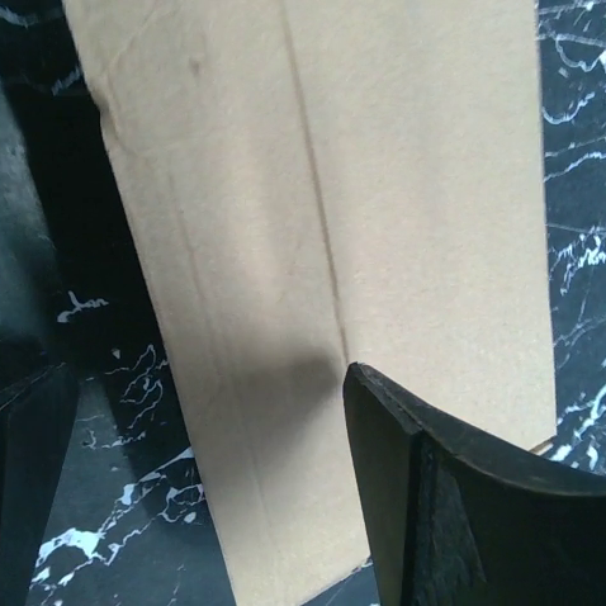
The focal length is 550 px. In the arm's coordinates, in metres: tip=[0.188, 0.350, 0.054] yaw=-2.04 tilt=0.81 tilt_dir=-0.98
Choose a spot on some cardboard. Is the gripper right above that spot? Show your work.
Cardboard: at (322, 123)
Going straight down, the gripper lands at: (206, 374)
Error right in the picture ≈ 0.026 m
Error up in the picture ≈ 0.065 m
Picture right, in the arm's axes = (cos(yaw), sin(yaw)) = (cos(-2.04), sin(-2.04)) = (-0.452, -0.892)
Picture up, in the arm's axes = (-sin(yaw), cos(yaw)) = (0.892, -0.452)
Move = error right × picture right + error up × picture up = 0.026 × (-0.452, -0.892) + 0.065 × (0.892, -0.452) = (0.046, -0.053) m
New position = tip + move = (0.188, 0.350) + (0.046, -0.053) = (0.234, 0.297) m
Length of the move = √(0.046² + (-0.053)²) = 0.070 m
Lined up (within 0.02 m)? 0.070 ≥ 0.02, so no
